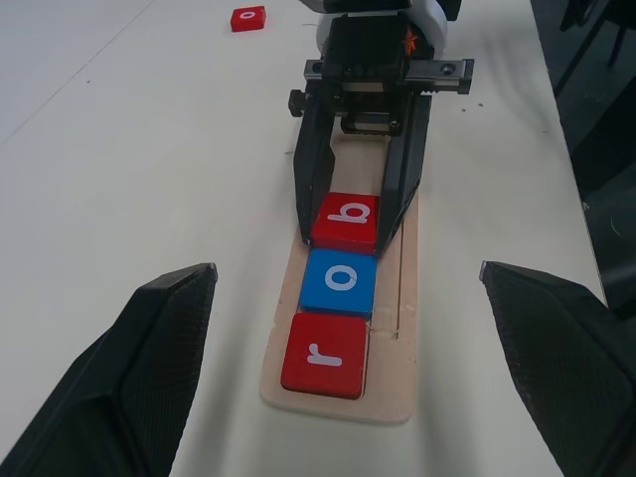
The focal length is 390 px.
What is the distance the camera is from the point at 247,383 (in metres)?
0.16

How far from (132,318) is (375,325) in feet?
0.38

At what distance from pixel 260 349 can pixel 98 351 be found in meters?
0.11

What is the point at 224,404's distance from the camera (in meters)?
0.16

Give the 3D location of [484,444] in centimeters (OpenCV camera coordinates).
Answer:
(6.1, 7.5, 14.2)

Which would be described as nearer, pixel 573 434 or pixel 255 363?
pixel 573 434

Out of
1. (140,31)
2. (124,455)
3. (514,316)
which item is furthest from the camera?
(140,31)

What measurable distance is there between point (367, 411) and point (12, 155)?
291mm

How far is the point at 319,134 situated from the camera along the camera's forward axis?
0.606 feet

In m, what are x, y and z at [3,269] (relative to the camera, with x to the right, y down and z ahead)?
(-0.173, 0.016, 0.211)

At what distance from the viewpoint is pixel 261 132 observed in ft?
0.84

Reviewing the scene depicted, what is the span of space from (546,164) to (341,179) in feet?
0.39

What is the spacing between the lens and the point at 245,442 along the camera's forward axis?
15.1 centimetres

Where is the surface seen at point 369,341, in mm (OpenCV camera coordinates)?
(21, 42, 164)

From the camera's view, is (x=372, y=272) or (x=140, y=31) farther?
(x=140, y=31)

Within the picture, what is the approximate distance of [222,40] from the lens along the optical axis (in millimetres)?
338

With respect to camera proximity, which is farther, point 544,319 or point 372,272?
point 372,272

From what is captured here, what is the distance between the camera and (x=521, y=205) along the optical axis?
20.4cm

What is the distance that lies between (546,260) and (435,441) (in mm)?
101

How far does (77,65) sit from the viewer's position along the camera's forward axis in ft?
1.10

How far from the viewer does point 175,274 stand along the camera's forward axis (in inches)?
3.53

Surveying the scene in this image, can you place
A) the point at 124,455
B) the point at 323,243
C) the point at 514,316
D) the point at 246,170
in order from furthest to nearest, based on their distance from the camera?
the point at 246,170 > the point at 323,243 > the point at 514,316 > the point at 124,455
